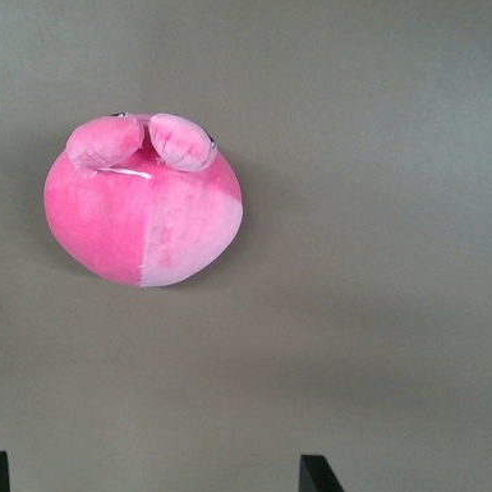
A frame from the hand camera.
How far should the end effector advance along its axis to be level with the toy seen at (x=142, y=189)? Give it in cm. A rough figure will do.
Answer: 26 cm.
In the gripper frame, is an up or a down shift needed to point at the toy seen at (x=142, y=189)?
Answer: Up.
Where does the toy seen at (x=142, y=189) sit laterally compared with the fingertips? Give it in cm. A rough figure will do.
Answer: Left 3 cm.
